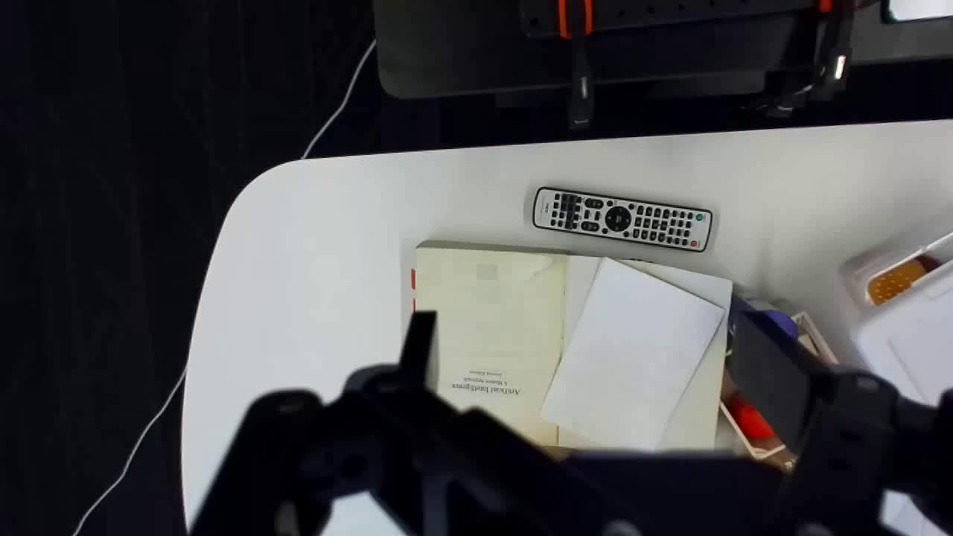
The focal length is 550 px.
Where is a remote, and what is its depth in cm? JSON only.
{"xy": [643, 222], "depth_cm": 64.3}
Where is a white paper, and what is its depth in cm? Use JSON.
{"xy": [646, 326], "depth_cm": 62.2}
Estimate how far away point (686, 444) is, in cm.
63.5
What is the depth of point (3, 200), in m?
1.92
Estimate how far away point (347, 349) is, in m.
0.76
